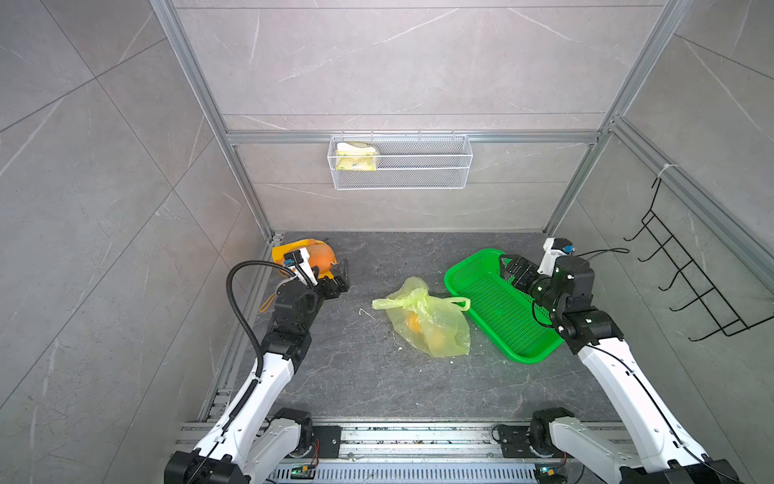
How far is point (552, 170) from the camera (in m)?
1.057
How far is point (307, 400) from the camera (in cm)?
82.2
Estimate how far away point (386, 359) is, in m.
0.895
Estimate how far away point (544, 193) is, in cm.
112.1
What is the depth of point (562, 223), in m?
1.204
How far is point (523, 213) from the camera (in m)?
1.201
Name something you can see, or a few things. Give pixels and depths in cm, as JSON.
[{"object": "yellow-green plastic bag", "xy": [438, 327], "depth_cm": 78.4}]
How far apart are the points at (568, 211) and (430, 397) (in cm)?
88.2
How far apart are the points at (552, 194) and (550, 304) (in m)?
0.686
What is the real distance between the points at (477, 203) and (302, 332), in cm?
84.1
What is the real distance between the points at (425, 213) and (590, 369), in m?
0.816
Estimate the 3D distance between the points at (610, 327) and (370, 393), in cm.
60.9
